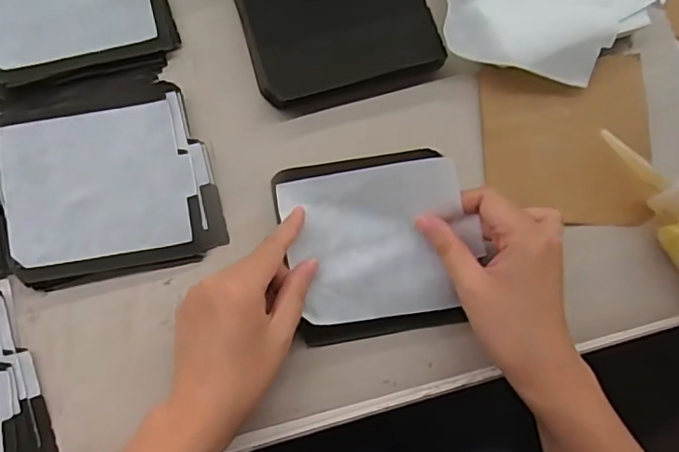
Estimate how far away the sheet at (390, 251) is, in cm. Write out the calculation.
Opposite edges: (289, 263), (481, 230)
Actual size ≈ 13.6 cm
Size in pixels = √((481 - 289)² + (263 - 230)²) = 195 px
Focal length ≈ 540 px
Depth = focal length × actual size / size in pixels = 540 × 13.6 / 195 = 37.7 cm
